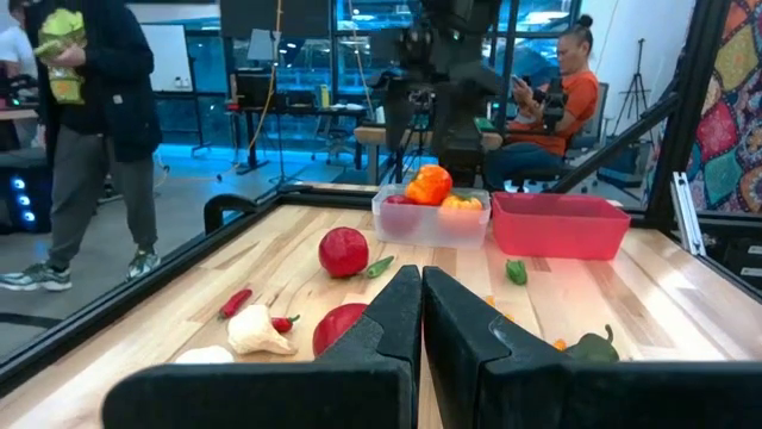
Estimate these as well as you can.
(1) closer to the fingertips — the garlic at <253, 334> or the pepper at <379, 267>?
Solution: garlic
(2) Does the red tomato at <342, 316> lie to the left of the claw here? (yes/no)
Solution: yes
(3) The pepper at <379, 267> is fixed in place. Closer to the camera or farther from it: which way does the red tomato at <342, 316> have to go to reach it?
Solution: farther
